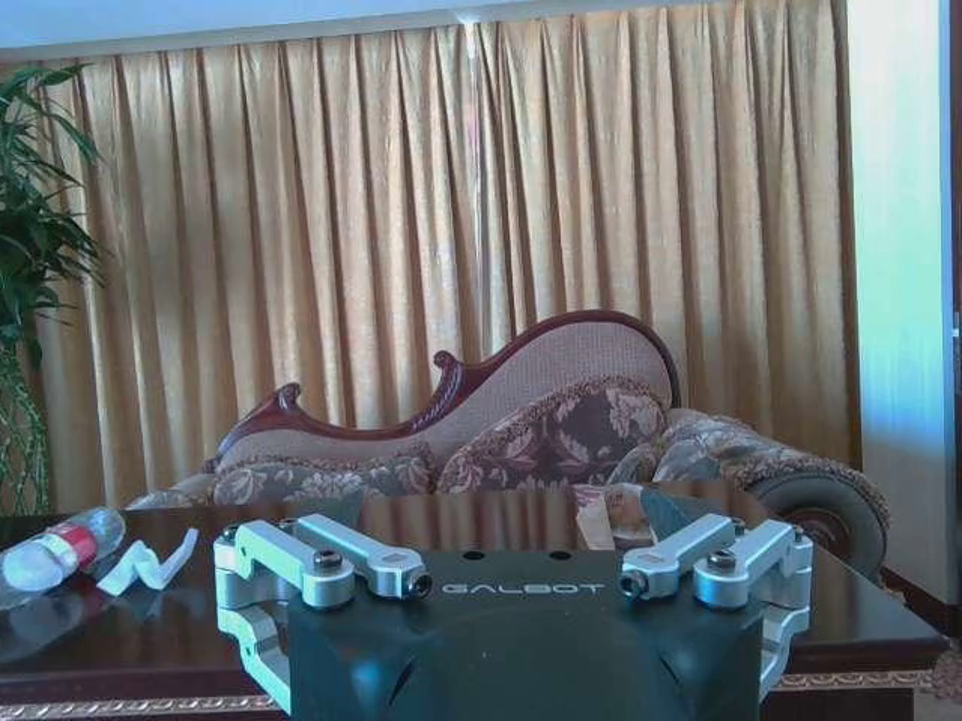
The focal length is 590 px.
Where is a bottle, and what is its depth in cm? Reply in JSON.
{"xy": [38, 564], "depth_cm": 62.8}
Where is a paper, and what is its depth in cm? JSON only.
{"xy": [139, 562], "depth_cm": 63.4}
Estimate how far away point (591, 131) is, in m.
2.571
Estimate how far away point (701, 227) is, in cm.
257.2
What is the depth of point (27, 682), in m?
0.488
